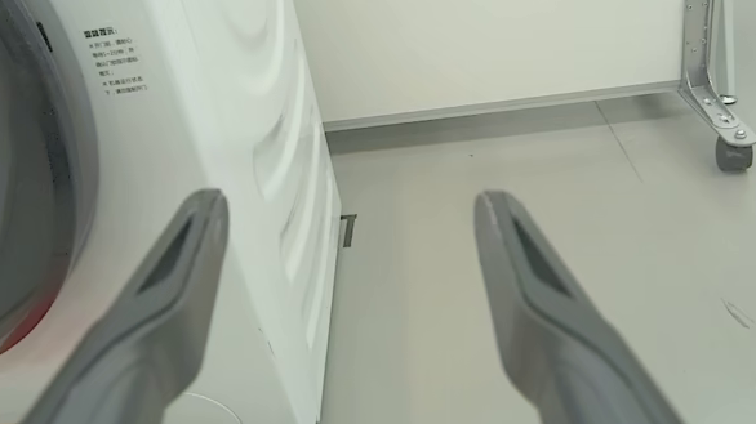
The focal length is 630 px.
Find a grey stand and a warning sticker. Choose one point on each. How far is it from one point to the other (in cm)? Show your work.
Grey stand: pixel (736, 137), depth ≈ 76.5 cm
Warning sticker: pixel (111, 47), depth ≈ 37.3 cm
Difference across the image ≈ 63.6 cm
Depth difference = 76.5 - 37.3 = 39.2 cm
Straight-line distance = √(difference across the image² + depth difference²) = √(63.6² + 39.2²) = 74.7 cm
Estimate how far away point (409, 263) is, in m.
0.794
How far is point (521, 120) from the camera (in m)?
1.062
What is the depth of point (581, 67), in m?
0.880
